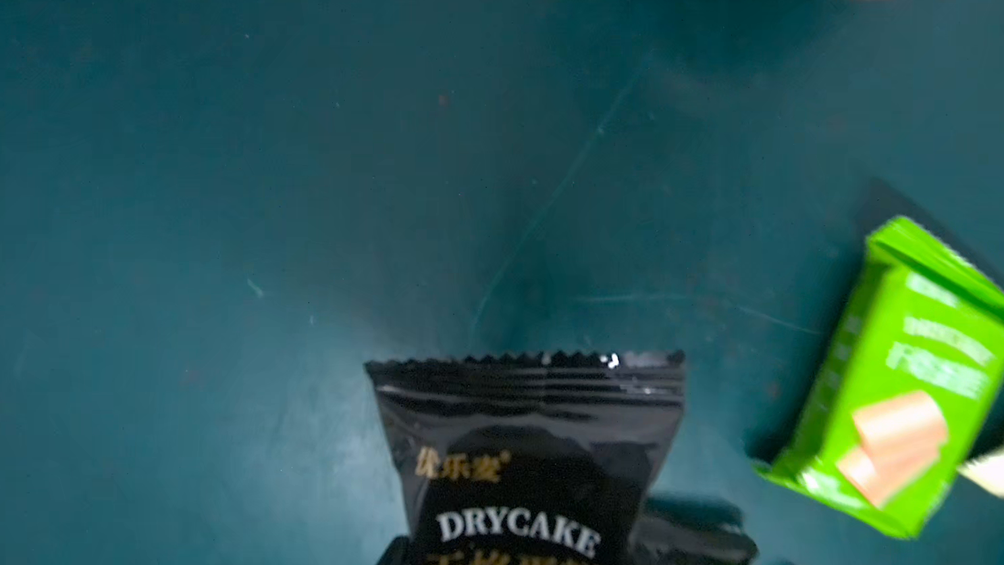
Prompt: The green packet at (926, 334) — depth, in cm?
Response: Roughly 12.4 cm

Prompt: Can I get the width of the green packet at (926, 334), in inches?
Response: Roughly 1.8 in

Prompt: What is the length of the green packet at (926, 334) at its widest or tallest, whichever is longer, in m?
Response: Roughly 0.075 m

